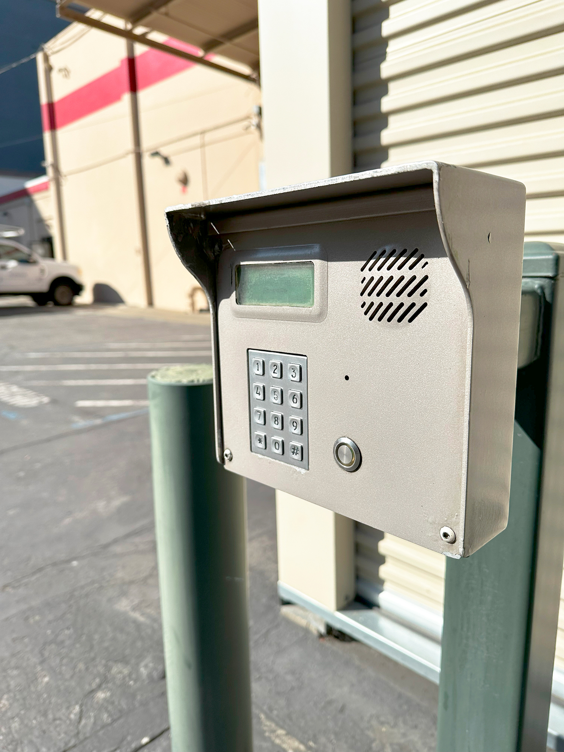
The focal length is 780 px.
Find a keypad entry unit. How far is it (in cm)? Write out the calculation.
Position in the image: (278, 405)
Edges: (272, 352), (288, 464)
Span in the image = sqrt((288 - 272)^2 + (464 - 352)^2) = 113 px
Actual span ≈ 9.4 cm
Depth = focal length * actual span / span in the image = 780 * 9.4 / 113 = 64.9 cm
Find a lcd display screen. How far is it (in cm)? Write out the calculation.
Position in the image: (275, 284)
Edges: (235, 284), (313, 284)
Span in the image = 313 - 235 = 78 px
Actual span ≈ 6.4 cm
Depth = focal length * actual span / span in the image = 780 * 6.4 / 78 = 64.0 cm
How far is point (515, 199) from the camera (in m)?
0.59
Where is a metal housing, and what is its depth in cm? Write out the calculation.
Position in the image: (386, 363)
Edges: (314, 182), (467, 552)
Span in the image = sqrt((467 - 314)^2 + (552 - 182)^2) = 400 px
Actual span ≈ 30.9 cm
Depth = focal length * actual span / span in the image = 780 * 30.9 / 400 = 60.3 cm
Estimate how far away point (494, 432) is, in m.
0.59
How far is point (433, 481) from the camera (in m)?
0.59
